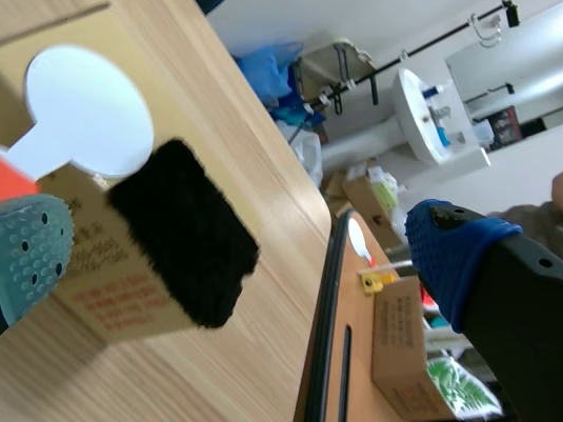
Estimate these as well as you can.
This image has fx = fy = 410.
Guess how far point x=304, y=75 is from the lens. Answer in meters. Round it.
2.12 meters

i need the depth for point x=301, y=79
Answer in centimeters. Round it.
204 centimeters

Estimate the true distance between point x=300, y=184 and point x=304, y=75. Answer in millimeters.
1651 millimeters

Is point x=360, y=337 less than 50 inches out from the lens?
yep

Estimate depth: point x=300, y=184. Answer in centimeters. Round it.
62 centimeters

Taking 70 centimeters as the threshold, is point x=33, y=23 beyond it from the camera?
nope

